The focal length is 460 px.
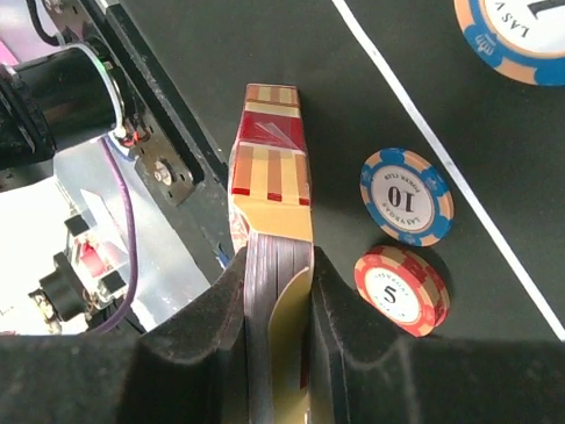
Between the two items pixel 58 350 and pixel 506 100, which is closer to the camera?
pixel 58 350

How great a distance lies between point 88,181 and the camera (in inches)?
22.58

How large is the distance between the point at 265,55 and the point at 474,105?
0.095 metres

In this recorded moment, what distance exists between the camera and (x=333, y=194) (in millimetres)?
205

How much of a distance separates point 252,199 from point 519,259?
9.2 cm

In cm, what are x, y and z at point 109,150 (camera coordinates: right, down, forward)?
(-16.4, -5.9, 43.2)

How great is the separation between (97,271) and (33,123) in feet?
1.972

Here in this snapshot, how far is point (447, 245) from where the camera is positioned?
16.8 cm

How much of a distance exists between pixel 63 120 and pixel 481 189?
0.259 m

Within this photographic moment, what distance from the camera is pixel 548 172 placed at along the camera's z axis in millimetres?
126

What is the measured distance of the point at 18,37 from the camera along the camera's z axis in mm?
493

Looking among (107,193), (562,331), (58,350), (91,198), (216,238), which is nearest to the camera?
(58,350)

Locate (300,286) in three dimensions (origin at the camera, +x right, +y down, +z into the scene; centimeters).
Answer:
(0.4, 1.7, 10.3)

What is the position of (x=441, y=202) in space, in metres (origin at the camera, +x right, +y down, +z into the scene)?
(0.055, -0.003, 0.157)

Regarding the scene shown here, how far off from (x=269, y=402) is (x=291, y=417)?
10 mm

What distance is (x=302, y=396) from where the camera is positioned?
0.109 metres

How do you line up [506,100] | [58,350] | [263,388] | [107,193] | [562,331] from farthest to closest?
[107,193] > [562,331] > [506,100] > [263,388] > [58,350]

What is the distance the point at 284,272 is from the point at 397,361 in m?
0.065

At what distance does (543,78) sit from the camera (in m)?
0.093

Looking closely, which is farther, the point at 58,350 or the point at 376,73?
the point at 376,73

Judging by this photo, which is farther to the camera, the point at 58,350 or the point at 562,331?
the point at 562,331

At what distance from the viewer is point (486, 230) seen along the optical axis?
151 millimetres

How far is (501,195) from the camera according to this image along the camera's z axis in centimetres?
14.1
